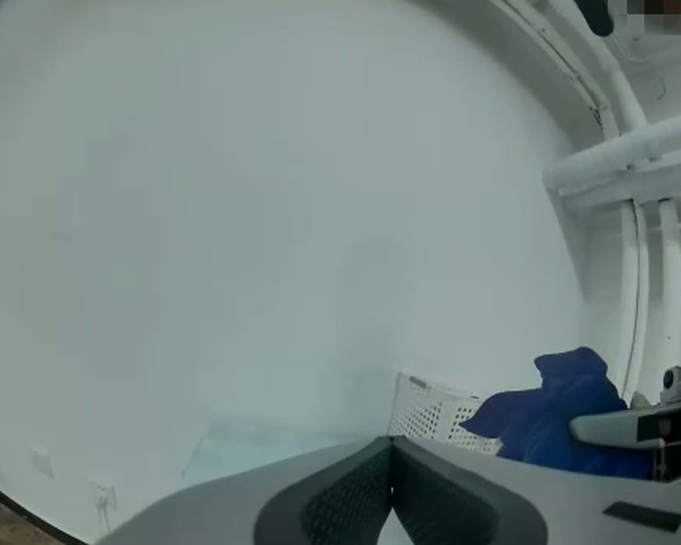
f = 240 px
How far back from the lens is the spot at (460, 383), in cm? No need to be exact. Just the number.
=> 66
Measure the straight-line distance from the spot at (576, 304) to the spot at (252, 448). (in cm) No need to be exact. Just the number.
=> 150
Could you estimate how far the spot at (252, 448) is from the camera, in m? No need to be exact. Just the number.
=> 0.40
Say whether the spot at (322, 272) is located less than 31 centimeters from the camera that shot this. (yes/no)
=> No.
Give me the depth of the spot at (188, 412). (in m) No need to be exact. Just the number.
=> 0.49
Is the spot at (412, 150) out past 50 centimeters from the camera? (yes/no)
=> Yes.
